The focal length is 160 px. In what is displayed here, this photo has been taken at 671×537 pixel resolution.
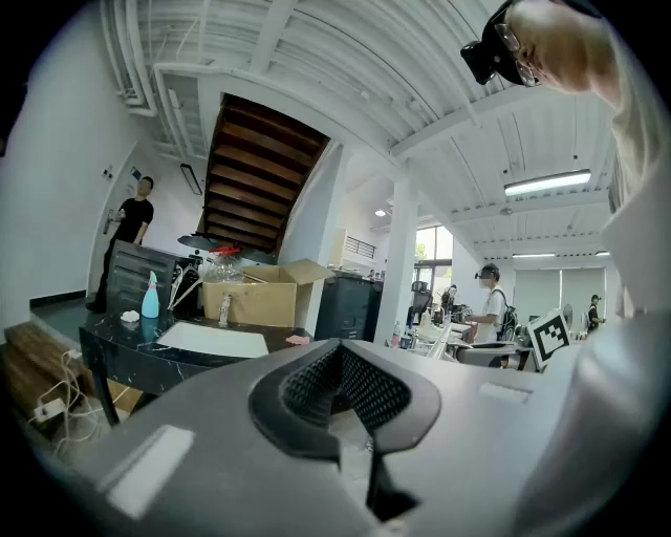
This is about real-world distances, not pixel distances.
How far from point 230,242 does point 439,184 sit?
135.87 inches

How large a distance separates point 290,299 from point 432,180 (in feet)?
8.019

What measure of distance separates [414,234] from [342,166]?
107.0cm

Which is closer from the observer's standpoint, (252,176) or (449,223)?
(252,176)

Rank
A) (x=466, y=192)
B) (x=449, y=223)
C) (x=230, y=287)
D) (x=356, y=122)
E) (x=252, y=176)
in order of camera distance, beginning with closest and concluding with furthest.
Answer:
(x=230, y=287)
(x=356, y=122)
(x=252, y=176)
(x=466, y=192)
(x=449, y=223)

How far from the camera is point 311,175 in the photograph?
2101 millimetres

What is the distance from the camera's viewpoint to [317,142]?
1487mm

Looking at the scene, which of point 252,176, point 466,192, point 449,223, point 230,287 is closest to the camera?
point 230,287

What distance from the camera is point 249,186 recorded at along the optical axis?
175.8 cm

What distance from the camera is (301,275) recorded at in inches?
41.73

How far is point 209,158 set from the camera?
1301mm

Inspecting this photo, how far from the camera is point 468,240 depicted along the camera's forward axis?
3.144 meters

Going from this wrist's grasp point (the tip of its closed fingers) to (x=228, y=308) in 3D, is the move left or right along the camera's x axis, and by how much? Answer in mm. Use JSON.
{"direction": "left", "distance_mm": 576}

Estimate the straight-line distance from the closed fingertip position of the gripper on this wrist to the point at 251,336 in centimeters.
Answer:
76.5

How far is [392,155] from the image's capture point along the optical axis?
5.011ft

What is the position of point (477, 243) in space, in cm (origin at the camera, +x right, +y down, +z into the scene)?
(370.7, -59.5, 334.6)

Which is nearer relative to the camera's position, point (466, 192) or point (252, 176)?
point (252, 176)

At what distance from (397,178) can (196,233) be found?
7.910 feet

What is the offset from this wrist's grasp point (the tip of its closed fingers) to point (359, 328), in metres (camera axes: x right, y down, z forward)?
(0.218, 0.589, 1.441)

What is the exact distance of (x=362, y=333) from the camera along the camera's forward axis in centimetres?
157.8

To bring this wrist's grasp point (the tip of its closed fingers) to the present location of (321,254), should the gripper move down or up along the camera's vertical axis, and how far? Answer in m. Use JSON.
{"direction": "up", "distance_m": 0.153}

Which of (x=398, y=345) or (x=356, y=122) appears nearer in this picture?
(x=398, y=345)

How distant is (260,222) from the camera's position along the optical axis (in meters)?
2.254

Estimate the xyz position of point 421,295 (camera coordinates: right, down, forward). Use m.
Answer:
(1.335, 0.456, 2.294)

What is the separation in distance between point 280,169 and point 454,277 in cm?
585.3

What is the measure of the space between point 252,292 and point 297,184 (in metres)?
1.594

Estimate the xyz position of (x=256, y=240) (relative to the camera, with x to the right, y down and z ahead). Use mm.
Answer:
(-1385, -441, 2522)
